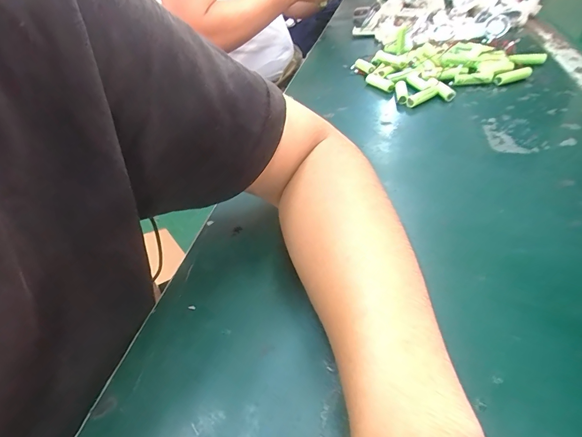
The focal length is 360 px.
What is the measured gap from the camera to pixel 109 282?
238 mm

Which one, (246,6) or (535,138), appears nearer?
(535,138)

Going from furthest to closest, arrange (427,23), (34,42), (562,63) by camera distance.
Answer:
1. (427,23)
2. (562,63)
3. (34,42)

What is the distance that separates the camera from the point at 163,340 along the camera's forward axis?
25.2cm

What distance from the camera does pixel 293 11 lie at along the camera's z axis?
1026 mm

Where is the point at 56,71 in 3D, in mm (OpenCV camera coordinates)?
(-118, -74, 168)

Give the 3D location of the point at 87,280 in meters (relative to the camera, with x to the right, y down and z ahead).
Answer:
(-0.135, 0.041, 0.224)

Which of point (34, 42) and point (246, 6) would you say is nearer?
point (34, 42)

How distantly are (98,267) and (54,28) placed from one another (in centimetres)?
14.1

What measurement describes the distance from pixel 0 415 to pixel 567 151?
21.41 inches

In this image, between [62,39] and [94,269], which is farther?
[94,269]

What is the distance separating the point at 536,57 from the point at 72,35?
678 mm

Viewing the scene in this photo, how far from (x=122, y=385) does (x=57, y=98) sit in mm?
181

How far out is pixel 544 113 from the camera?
478 millimetres

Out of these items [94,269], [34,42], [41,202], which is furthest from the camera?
[94,269]

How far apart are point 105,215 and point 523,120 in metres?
0.48

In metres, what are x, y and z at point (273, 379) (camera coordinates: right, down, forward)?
(-0.012, 0.103, 0.229)

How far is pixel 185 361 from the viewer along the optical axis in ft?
0.79

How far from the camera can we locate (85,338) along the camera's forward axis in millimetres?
238

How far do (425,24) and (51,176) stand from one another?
72.6 centimetres

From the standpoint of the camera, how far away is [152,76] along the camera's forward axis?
7.93 inches

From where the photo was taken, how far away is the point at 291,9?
3.338 ft

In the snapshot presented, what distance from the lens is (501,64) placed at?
23.08 inches
